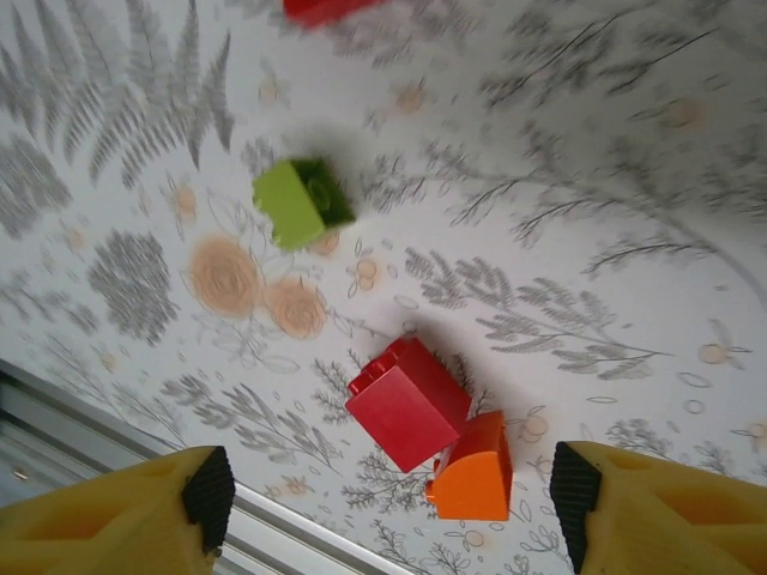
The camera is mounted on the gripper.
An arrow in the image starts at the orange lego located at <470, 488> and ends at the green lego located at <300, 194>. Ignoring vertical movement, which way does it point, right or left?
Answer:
left
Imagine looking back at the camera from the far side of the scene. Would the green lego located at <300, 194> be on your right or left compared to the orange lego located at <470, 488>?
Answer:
right
